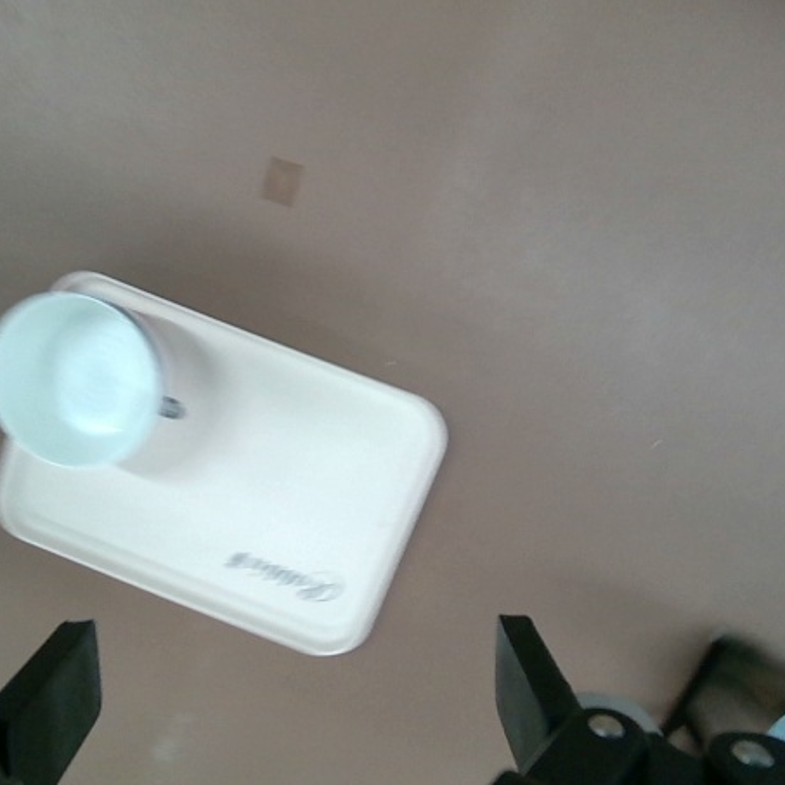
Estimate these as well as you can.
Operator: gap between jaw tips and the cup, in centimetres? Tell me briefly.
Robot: My estimate: 37.4 cm.
